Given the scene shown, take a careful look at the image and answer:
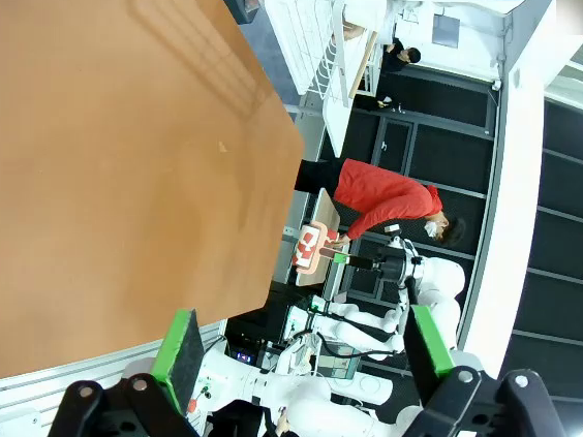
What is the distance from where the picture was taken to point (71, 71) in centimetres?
31.4

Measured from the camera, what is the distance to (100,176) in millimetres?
401

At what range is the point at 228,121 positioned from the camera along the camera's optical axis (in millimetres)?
702

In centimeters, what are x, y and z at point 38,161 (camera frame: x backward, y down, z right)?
(-30.5, -5.4, -24.7)

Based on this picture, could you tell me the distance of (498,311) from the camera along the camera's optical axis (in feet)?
10.149

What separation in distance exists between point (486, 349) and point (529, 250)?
42.77 inches

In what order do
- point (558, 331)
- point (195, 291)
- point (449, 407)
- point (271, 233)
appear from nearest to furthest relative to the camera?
point (449, 407), point (195, 291), point (271, 233), point (558, 331)

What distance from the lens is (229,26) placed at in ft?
1.967

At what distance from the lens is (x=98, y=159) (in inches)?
15.41

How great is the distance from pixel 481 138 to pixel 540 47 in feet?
3.953

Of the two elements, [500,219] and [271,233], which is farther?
[500,219]

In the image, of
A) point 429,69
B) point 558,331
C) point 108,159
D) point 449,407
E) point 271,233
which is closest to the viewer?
point 449,407

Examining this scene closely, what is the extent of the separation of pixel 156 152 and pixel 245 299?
630mm

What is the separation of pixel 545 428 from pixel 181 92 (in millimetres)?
561

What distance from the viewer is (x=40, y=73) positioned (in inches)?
10.90

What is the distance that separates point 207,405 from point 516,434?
1.066 metres

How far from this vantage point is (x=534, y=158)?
312.2 centimetres

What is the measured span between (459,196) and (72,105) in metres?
3.765

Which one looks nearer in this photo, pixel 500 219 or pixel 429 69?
pixel 500 219

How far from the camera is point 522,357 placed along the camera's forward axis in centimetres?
314.5

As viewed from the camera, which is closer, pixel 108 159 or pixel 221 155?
pixel 108 159

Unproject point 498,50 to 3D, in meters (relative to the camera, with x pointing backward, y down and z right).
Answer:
(-3.438, -1.876, 2.307)

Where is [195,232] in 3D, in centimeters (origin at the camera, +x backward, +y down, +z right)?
(-67.6, 2.7, -17.6)
